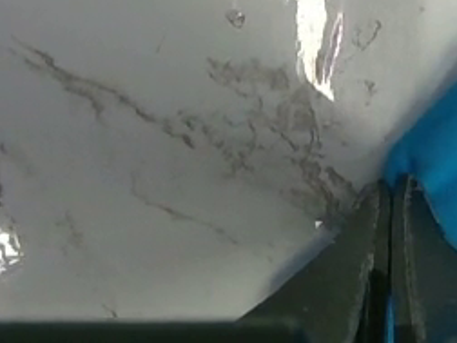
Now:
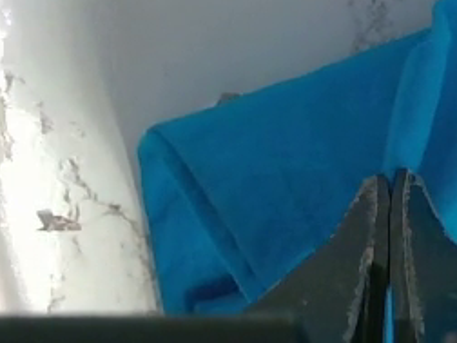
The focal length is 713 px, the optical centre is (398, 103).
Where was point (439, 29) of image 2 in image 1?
out of view
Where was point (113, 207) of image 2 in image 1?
out of view
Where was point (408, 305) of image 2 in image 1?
on the gripper
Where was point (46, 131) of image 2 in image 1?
out of view
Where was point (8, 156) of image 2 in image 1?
out of view
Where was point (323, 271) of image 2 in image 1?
on the gripper
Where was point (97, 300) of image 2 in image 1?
out of view
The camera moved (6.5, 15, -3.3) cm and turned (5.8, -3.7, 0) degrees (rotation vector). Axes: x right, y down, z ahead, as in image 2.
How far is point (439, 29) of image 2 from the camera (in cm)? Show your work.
Same point in image 1: out of view, so can't triangulate
Depth by eye ≈ 23.4 cm
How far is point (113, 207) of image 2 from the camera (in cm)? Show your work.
Same point in image 1: out of view, so can't triangulate
Depth by eye ≈ 22.2 cm
